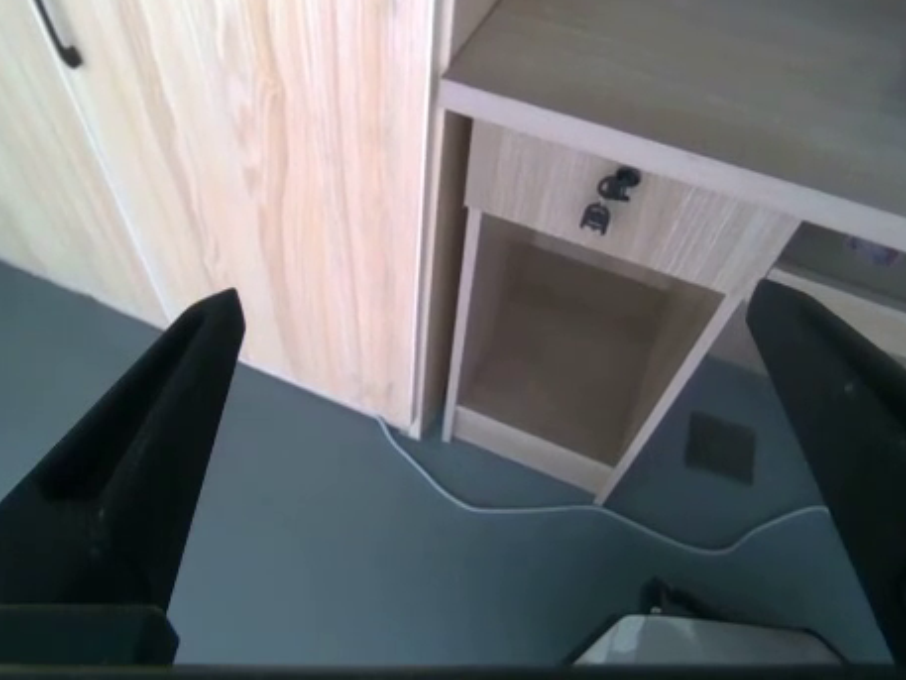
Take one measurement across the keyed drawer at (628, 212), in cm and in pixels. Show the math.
Real size ≈ 27.4 cm
Edge pixels: (471, 160), (772, 260)
Apparent size = √((772 − 471)² + (260 − 160)²) = 317 px
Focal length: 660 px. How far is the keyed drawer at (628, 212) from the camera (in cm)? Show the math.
Depth = focal length × real size / apparent size = 660 × 27.4 / 317 = 57.0 cm
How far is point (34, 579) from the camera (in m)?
0.07
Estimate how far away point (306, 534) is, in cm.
98.2
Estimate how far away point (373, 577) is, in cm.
95.0
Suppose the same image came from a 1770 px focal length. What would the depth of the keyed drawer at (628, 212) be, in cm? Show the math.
Depth = focal length × real size / apparent size = 1770 × 27.4 / 317 = 153.0 cm
